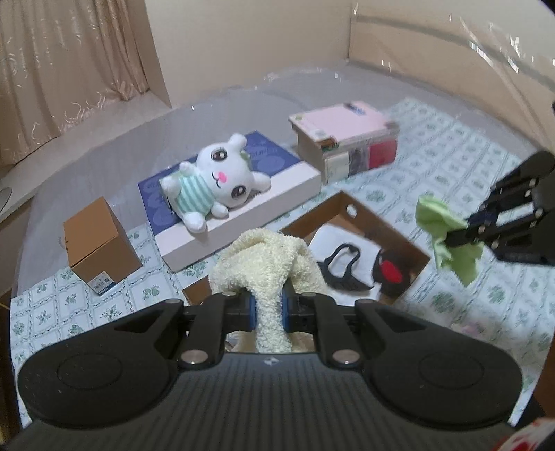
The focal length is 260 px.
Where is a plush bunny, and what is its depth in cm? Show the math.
Pixel: (212, 185)
Endpoints: (173, 209), (249, 159)
Apparent span = √((249 - 173)² + (209 - 159)²) = 91 px
True span ≈ 16.6 cm
Depth = focal length × true span / apparent span = 260 × 16.6 / 91 = 47.4 cm
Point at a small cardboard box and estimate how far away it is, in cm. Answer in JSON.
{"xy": [103, 257], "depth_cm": 40.7}
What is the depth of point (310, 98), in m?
0.972
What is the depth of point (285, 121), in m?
0.832
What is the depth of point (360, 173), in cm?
61.1
